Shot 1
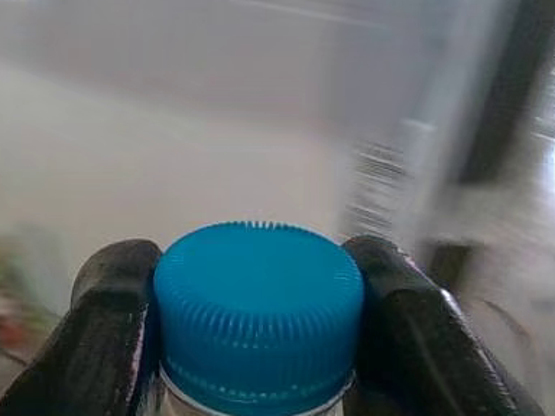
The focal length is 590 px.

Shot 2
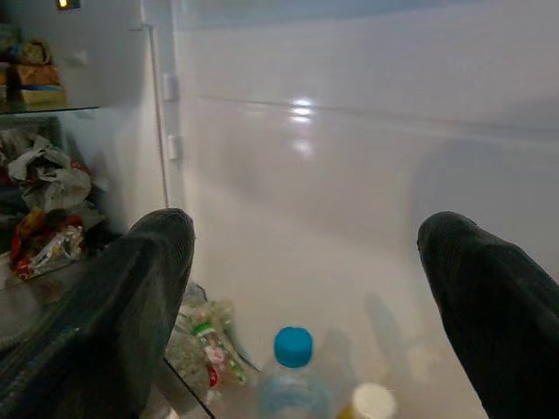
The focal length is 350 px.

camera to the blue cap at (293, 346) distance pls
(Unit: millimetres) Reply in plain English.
262 mm or so.
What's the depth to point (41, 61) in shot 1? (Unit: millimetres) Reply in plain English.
Close to 452 mm.
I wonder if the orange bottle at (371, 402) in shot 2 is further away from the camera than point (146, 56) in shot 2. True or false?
False
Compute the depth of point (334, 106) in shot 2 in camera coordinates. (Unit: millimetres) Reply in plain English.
Looks like 325 mm.
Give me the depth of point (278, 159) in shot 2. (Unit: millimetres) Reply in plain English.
388 mm from the camera.
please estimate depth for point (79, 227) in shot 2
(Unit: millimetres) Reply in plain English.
I'd say 606 mm.
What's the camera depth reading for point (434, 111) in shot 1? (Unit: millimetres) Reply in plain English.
I'd estimate 323 mm.
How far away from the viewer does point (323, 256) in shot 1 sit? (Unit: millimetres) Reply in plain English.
Point (323, 256) in shot 1 sits about 85 mm away.
